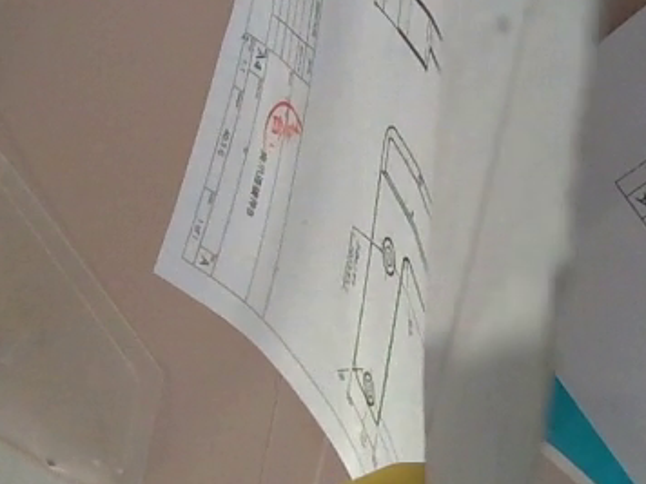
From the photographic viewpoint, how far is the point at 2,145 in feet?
0.909

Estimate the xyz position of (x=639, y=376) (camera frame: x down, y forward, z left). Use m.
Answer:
(0.036, 0.180, -0.084)

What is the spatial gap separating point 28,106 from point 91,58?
1.36 inches

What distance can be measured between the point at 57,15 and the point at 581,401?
0.211 meters

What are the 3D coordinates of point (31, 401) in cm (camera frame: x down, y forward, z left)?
(6.2, 29.2, 11.1)

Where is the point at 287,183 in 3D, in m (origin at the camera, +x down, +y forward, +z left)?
(-0.018, 0.219, 0.010)

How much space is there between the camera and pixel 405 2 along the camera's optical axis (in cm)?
18.0

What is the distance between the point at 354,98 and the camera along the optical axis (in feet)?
0.651

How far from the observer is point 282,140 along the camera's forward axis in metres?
0.218

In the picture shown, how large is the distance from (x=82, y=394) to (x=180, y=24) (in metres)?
0.140

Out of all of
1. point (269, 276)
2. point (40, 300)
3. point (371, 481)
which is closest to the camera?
point (371, 481)

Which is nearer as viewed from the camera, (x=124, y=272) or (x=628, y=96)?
(x=628, y=96)

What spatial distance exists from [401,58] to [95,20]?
0.118 meters

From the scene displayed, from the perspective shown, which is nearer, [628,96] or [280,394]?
[628,96]

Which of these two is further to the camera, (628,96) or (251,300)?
(251,300)

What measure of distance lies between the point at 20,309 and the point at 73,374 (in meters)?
0.033

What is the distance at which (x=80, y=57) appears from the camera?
25.3cm

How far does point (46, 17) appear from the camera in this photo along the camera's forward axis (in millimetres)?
257

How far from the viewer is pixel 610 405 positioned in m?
0.185

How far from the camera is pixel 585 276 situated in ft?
0.600

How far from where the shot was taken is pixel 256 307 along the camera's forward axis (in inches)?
9.19

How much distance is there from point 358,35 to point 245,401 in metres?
0.125

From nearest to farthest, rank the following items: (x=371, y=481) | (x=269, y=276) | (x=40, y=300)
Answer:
1. (x=371, y=481)
2. (x=269, y=276)
3. (x=40, y=300)
